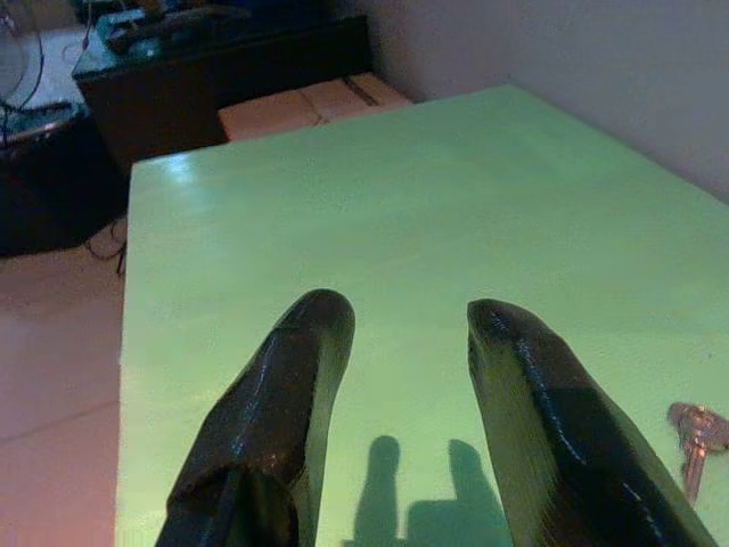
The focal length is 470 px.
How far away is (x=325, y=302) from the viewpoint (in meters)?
0.09

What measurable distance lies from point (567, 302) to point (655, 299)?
5.1 centimetres

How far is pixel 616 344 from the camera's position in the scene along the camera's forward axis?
0.25 m

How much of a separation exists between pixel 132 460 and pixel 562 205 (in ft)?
1.06

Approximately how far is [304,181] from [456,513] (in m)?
0.30

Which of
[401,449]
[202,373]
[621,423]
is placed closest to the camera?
[621,423]

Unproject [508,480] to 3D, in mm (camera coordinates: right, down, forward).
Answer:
(23, 35, 77)

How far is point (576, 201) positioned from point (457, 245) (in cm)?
10.9

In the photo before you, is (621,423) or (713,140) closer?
(621,423)

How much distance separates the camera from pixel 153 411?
0.777ft

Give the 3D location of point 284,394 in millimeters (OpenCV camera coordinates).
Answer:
(-12, 16, 63)

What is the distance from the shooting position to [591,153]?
0.41 metres

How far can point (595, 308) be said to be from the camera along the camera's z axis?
0.27 meters

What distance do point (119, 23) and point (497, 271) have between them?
100.5 cm

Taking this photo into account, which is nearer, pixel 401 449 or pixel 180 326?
pixel 401 449

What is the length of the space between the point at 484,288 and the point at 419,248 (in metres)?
0.06

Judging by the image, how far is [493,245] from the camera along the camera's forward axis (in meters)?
0.32

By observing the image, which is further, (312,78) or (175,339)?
(312,78)

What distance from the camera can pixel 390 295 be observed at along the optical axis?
28.9 centimetres

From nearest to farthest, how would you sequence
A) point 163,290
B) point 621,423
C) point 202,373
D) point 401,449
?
point 621,423 < point 401,449 < point 202,373 < point 163,290

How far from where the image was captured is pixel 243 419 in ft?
0.20

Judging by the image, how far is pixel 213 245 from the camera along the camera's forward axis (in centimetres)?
34.2

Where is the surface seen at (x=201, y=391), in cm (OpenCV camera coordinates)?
(-8.9, 6.2, 24.5)
